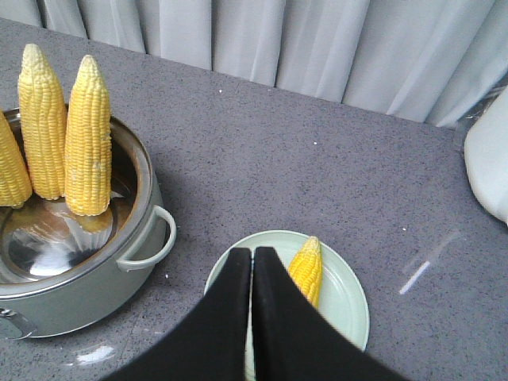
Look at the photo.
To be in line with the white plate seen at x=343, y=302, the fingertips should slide 112 millimetres right.
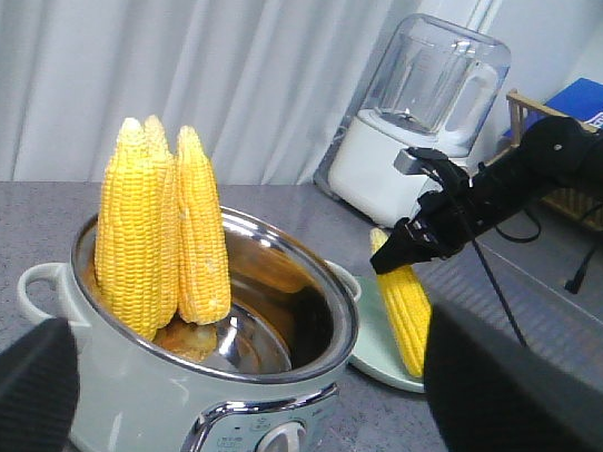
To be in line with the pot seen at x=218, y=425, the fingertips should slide 17 millimetres left.
